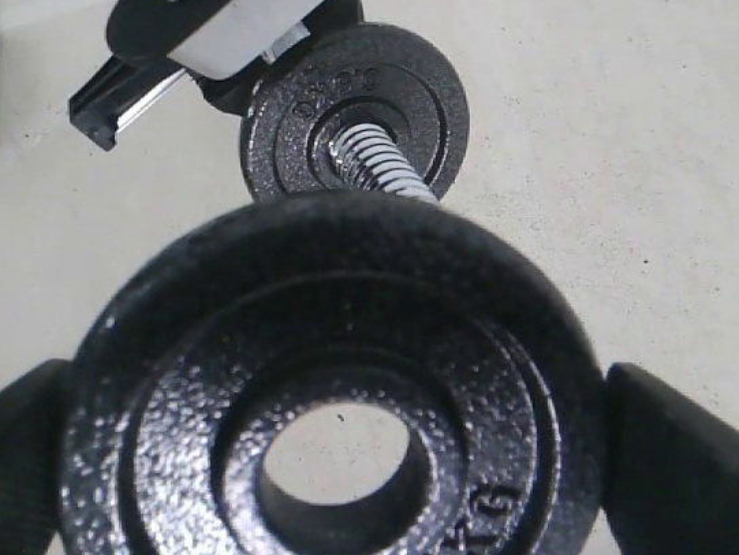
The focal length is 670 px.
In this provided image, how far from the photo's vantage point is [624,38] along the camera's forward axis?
1.394ft

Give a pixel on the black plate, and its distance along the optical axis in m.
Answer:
(172,436), 0.093 m

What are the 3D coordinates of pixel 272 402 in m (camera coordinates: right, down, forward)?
(-0.013, 0.017, 0.093)

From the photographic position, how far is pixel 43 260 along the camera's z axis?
0.417 meters

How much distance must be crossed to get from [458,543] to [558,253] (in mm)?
332

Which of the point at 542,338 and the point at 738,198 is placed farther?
the point at 738,198

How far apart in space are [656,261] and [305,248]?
0.328m

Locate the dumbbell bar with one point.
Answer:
[383,166]

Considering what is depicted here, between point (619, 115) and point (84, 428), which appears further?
point (619, 115)

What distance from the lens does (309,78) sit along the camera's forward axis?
210 mm

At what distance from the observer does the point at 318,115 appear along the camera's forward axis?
0.215 metres

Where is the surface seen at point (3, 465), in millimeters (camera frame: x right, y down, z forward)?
(-44, 23, 83)

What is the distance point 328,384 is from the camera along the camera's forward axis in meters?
0.094

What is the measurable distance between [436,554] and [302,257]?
0.041 metres

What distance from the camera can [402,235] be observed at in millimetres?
92

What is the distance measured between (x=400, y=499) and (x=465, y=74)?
0.391 metres

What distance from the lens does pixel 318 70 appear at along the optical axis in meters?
0.209

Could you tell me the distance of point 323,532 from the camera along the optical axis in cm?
6.9

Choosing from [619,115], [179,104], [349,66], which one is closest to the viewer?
[349,66]

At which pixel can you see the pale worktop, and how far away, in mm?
(622,134), 403 mm
